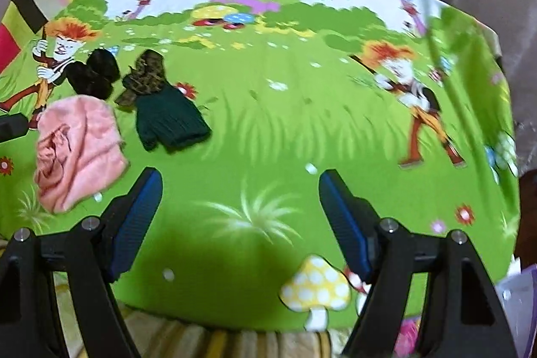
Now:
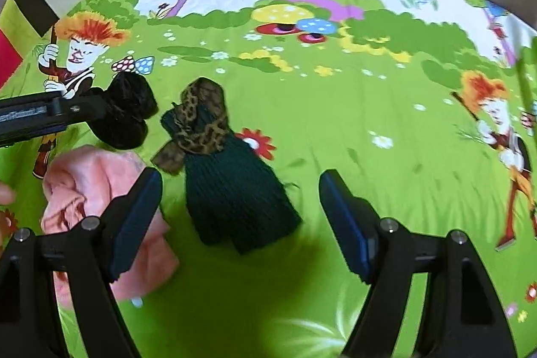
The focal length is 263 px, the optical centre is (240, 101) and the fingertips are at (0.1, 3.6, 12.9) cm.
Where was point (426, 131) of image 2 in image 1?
[319, 79]
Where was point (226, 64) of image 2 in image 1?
[168, 46]
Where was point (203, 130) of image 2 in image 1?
[147, 77]
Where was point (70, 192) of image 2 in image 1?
[58, 122]
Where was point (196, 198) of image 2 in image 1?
[142, 120]
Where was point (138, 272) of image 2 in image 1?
[100, 171]
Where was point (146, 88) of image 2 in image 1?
[112, 59]
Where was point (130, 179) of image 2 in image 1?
[101, 112]
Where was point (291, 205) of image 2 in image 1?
[203, 120]
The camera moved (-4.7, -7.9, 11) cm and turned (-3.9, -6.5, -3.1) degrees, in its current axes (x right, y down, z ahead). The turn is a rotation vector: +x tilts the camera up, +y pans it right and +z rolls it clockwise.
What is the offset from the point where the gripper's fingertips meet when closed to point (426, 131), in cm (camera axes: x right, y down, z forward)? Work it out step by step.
Same point in image 1: (319, 79)
Lens distortion: too large to triangulate
Estimated depth: about 22.8 cm
Right of the camera: about 19.9 cm
Down from the camera: about 3.2 cm
From the fingertips = (right, down, depth) - fingertips = (19.9, 3.2, 22.8) - (0.1, 3.6, 12.9) = (19.8, -0.4, 9.9) cm
If I closed now, would that point be between the fingertips? no
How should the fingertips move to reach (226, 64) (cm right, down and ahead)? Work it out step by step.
Same point in image 1: (168, 46)
Lens distortion: too large to triangulate
Estimated depth: about 30.4 cm
Right of the camera = (x - centre x) * depth / focal length = (226 - 240) * 30.4 / 263 = -1.6 cm
Down from the camera = (y - centre y) * depth / focal length = (64 - 101) * 30.4 / 263 = -4.3 cm
From the fingertips = (right, down, depth) - fingertips = (-1.6, -4.3, 30.4) - (0.1, 3.6, 12.9) = (-1.7, -7.9, 17.5) cm
If I closed now, would that point be between the fingertips? no
